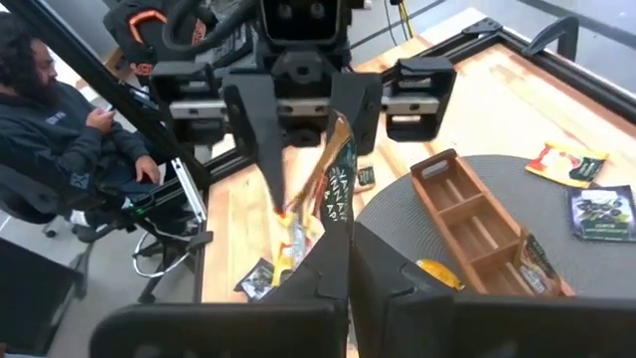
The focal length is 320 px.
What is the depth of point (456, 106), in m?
0.608
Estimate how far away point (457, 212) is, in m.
0.429
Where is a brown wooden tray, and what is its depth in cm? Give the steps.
Pixel: (482, 233)
Edge pixels: (446, 244), (506, 211)
Apparent size = √((506 - 446)² + (244 - 211)²) = 68 px
Real size ≈ 8.2 cm
Distance from the camera = focal length × real size / apparent size = 320 × 8.2 / 68 = 38.6 cm
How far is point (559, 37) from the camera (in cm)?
57.8
